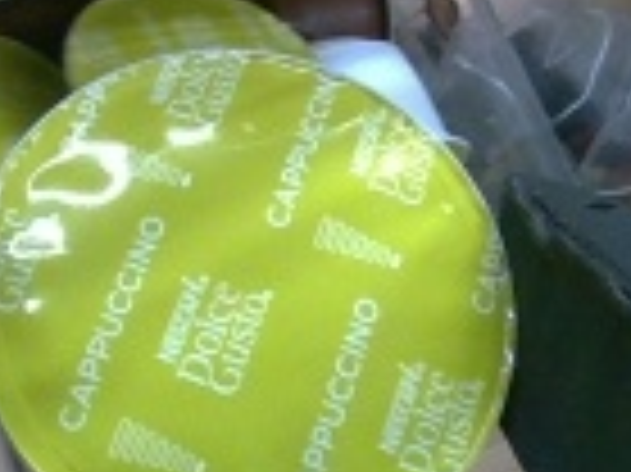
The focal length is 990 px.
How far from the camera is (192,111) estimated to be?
0.289 feet

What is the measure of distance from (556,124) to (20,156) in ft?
0.671

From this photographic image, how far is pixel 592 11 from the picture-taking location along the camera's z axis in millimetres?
298

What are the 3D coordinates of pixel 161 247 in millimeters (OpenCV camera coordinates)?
(-14, 1, 85)

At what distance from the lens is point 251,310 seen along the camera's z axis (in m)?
0.084

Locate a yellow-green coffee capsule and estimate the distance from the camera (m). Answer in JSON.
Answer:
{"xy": [238, 310], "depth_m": 0.084}

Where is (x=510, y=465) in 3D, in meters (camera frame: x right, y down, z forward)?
(0.051, 0.061, 0.270)

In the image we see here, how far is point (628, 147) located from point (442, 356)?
0.574ft

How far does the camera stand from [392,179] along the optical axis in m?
0.090

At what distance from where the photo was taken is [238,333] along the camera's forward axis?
8.3cm

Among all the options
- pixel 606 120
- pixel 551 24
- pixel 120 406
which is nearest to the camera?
pixel 120 406

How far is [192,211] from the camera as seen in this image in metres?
0.086

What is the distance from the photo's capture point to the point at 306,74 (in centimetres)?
9.1

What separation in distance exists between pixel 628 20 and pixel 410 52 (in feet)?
0.270

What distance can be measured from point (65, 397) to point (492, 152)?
6.96 inches

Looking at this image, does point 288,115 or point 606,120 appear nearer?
point 288,115

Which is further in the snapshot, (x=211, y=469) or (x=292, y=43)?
(x=292, y=43)

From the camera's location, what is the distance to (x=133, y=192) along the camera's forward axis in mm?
86
